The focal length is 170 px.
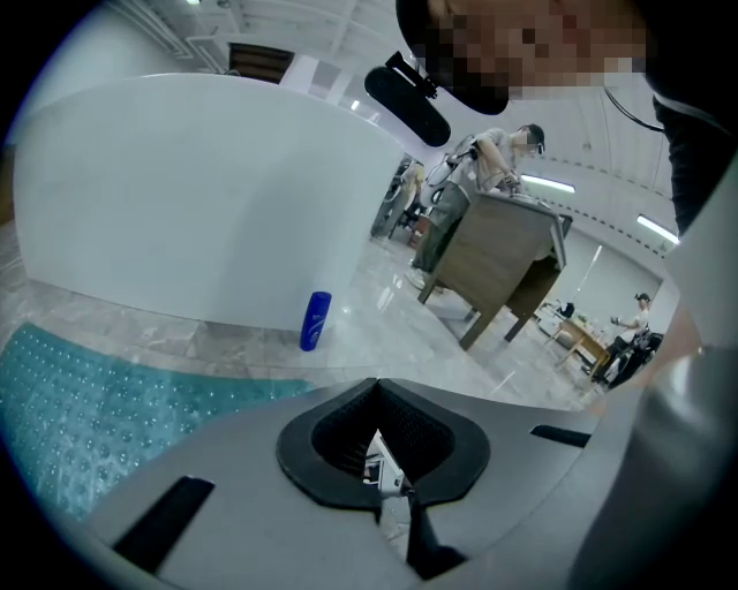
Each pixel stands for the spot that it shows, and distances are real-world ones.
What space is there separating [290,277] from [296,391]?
262mm

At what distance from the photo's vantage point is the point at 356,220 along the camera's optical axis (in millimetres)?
381

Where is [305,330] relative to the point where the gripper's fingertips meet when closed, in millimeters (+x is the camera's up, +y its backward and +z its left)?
(-38, -297, 175)

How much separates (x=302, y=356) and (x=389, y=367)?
0.850ft

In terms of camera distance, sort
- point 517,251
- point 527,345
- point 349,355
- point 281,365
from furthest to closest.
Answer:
point 527,345
point 517,251
point 349,355
point 281,365

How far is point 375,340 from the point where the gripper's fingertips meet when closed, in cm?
50.6

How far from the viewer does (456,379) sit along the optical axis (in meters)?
0.574

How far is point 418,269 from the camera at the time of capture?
1479 mm

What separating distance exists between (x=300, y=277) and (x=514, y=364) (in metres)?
1.265

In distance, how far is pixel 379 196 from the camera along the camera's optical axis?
0.370m

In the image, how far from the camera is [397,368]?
0.521m

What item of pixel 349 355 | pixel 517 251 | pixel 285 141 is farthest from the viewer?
pixel 517 251

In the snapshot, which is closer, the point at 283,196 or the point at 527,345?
the point at 283,196

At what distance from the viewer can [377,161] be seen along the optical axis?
1.053 ft

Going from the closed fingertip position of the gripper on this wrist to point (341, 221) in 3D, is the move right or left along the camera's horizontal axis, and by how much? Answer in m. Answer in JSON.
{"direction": "left", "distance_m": 0.077}

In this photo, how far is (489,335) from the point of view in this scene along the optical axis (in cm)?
110.4

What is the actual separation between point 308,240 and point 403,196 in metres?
2.713

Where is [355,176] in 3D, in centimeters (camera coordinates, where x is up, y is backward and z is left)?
(24.4, -32.4, 3.6)

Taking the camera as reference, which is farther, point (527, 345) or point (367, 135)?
point (527, 345)

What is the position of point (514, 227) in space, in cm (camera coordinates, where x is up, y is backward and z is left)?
(29.9, -63.8, -64.6)

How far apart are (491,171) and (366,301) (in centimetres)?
124.0

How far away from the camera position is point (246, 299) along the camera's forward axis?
0.379 meters

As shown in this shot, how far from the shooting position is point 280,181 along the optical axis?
27.9 cm

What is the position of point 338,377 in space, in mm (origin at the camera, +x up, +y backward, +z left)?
(-215, -412, 88)

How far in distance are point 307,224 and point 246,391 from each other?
0.373m

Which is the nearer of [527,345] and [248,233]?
[248,233]

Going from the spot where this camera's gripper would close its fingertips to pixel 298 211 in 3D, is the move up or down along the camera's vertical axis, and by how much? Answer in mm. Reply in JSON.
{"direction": "up", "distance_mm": 221}
